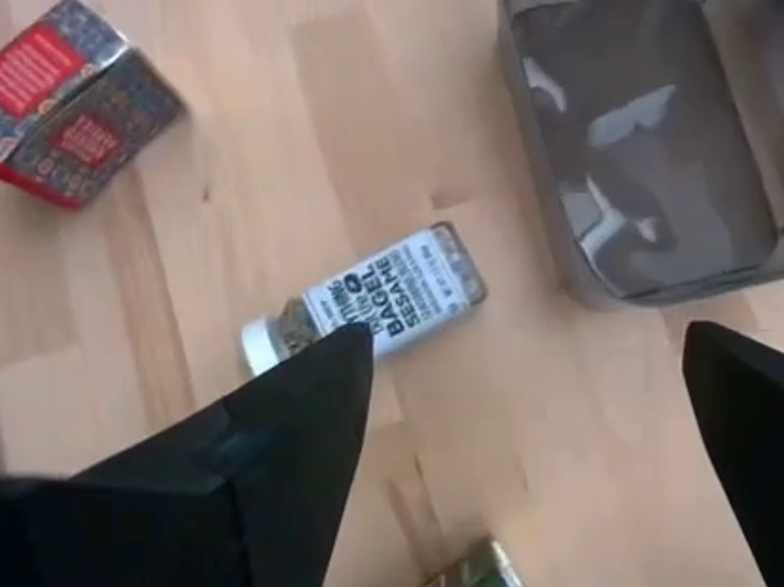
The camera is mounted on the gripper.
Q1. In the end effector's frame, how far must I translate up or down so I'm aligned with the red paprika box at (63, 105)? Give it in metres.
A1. up by 0.022m

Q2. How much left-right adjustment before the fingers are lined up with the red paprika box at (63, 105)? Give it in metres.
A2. left by 0.190m

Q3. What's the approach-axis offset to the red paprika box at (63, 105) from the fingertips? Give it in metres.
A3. 0.171m

